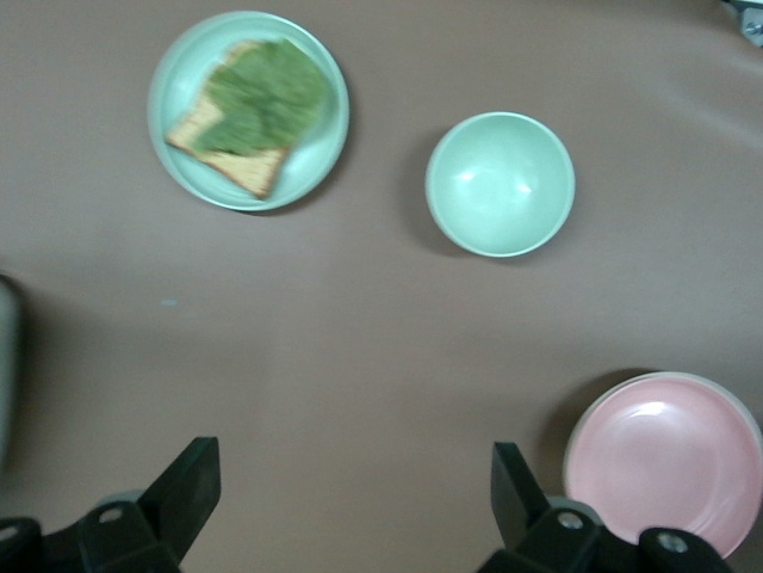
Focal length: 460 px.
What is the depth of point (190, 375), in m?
0.496
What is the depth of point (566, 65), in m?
0.474
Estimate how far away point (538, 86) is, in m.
0.476
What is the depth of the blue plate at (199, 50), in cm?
47.1
